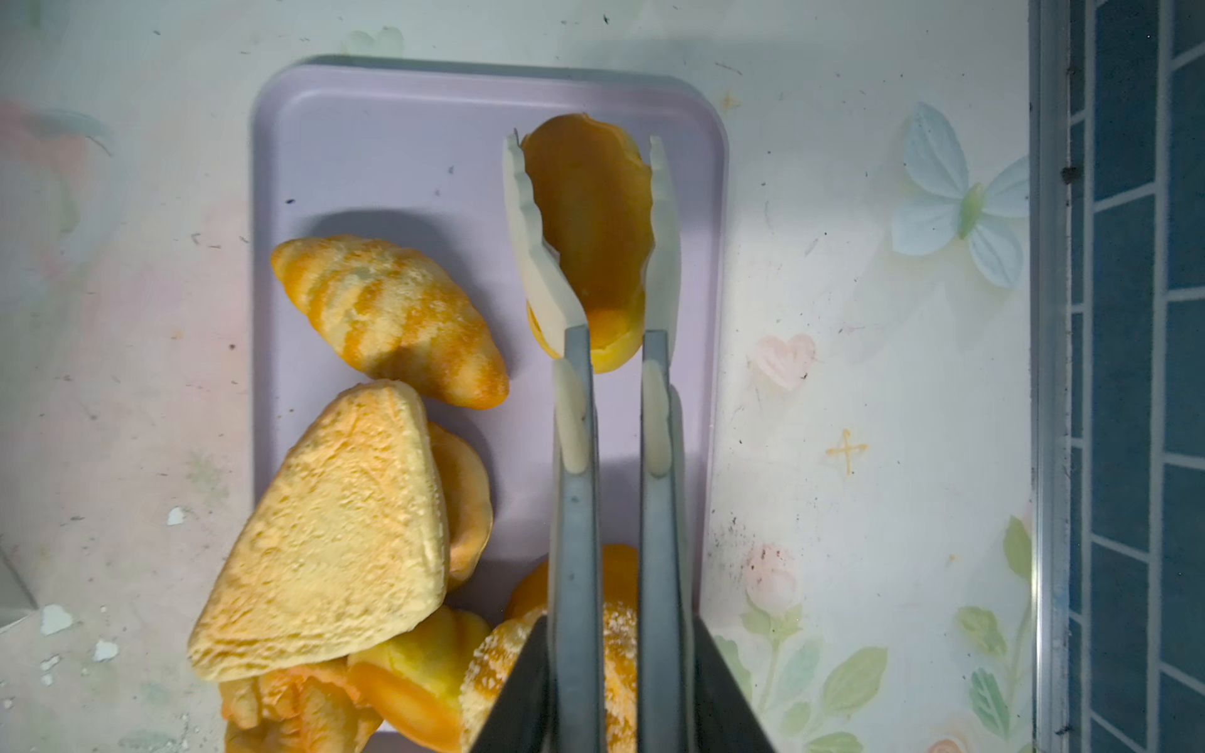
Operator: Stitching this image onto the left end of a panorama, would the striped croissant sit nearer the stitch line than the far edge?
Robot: no
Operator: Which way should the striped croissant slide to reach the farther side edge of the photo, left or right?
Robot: right
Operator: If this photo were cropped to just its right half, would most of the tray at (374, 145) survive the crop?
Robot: no
